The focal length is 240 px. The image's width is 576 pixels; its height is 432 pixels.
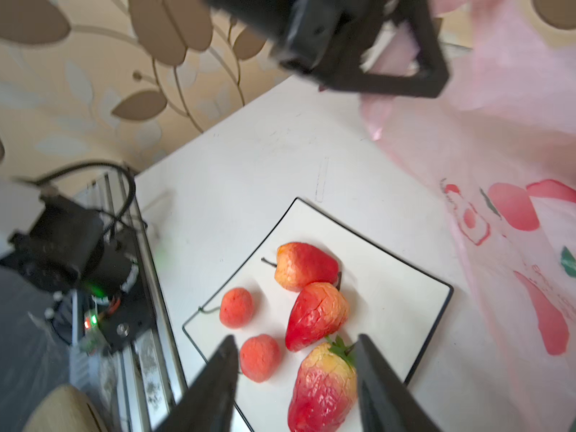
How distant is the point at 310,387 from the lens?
203 millimetres

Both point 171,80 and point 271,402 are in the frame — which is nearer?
point 271,402

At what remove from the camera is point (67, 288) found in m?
0.281

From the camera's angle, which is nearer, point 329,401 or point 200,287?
point 329,401

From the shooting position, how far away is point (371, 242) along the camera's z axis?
312 mm

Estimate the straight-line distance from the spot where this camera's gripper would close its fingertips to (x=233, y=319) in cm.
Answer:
18.7

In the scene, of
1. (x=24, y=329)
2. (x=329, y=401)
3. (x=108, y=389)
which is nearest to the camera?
(x=329, y=401)

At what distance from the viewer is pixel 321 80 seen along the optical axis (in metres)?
0.119

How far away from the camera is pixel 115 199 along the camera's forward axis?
1.681 feet

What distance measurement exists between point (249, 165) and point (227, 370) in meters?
0.406

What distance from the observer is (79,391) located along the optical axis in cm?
29.1

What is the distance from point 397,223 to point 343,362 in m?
0.180

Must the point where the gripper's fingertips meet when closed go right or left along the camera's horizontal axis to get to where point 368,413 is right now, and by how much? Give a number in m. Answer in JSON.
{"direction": "right", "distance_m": 0.024}

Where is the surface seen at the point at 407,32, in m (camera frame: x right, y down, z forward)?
(0.067, -0.097, 0.132)

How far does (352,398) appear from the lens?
0.650 feet

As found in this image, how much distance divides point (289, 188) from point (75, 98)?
44.6 centimetres

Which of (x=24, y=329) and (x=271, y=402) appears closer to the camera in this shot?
(x=271, y=402)

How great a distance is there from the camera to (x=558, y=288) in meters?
0.228

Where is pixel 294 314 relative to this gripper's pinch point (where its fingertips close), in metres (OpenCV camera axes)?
(0.005, 0.043, 0.148)

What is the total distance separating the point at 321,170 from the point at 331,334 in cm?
23.9

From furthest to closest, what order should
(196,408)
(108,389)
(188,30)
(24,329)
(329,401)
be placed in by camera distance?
(188,30)
(24,329)
(108,389)
(329,401)
(196,408)

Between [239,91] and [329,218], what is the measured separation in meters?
0.469

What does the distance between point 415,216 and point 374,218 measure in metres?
0.051

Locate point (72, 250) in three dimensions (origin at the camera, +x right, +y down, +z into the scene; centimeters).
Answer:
(-24.1, 3.5, 28.1)

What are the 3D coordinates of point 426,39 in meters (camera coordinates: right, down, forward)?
(0.077, -0.092, 0.129)

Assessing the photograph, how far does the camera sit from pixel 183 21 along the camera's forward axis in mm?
490

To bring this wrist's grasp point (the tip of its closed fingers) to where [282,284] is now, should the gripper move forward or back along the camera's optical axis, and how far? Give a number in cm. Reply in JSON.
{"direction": "forward", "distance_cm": 17.7}
